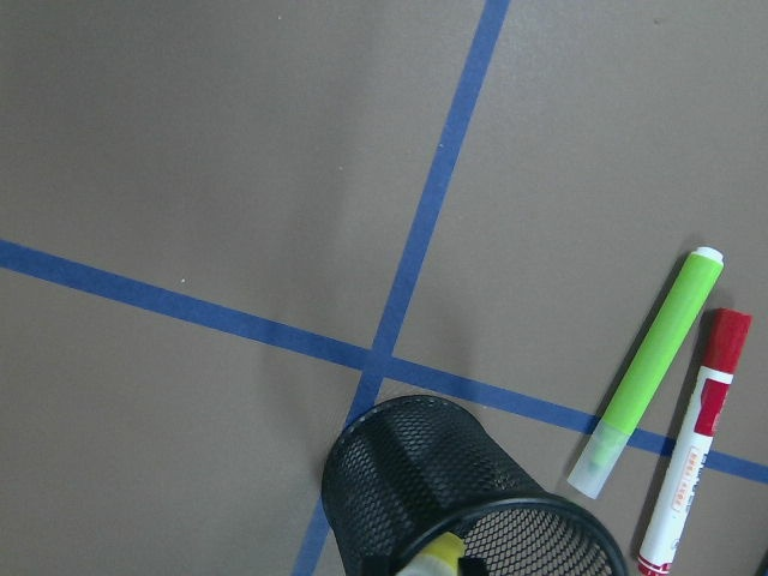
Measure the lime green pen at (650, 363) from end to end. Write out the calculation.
True span ≈ 13.4 cm
Opposite edges: (582, 491), (713, 248)
Span in the image = sqrt((713 - 582)^2 + (491 - 248)^2) = 276 px
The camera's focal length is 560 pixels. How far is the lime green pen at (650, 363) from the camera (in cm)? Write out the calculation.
Distance = focal length * true span / span in the image = 560 * 13.4 / 276 = 27.2 cm
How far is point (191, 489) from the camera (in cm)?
23.5
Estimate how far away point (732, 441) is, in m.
0.30
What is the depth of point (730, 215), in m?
0.27
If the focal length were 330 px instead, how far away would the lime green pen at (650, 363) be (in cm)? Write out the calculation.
Distance = focal length * true span / span in the image = 330 * 13.4 / 276 = 16.0 cm
